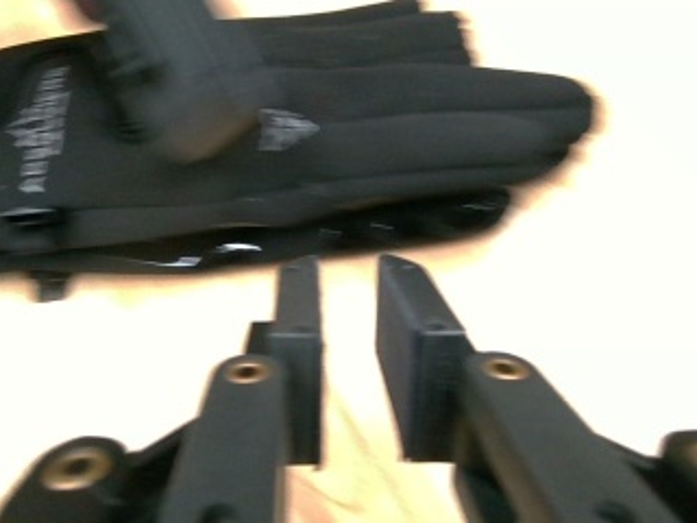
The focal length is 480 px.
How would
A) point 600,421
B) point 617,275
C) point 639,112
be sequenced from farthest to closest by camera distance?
point 639,112 > point 617,275 > point 600,421

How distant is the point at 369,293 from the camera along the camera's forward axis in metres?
0.148

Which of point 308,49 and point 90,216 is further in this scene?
point 308,49

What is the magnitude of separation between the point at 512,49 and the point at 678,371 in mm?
140

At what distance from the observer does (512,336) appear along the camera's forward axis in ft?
0.462

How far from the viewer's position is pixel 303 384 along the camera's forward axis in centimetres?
7.4

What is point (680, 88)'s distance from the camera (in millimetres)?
193

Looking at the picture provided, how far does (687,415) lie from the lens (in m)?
0.131

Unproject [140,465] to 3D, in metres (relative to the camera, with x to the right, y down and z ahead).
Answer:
(-0.027, 0.026, 0.059)

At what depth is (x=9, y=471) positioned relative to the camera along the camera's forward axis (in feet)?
0.391

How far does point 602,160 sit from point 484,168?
0.048 metres

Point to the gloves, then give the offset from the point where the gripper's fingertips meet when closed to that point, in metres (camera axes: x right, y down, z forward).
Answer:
(284, 186), offset (-0.020, -0.031, 0.039)

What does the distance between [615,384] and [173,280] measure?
133mm

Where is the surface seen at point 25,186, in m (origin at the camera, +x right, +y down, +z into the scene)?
(-0.107, -0.025, 0.148)

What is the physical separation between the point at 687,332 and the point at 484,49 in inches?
5.24

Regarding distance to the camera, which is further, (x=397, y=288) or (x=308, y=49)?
(x=308, y=49)

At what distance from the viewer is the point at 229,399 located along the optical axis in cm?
6.1

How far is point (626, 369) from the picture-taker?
137 millimetres
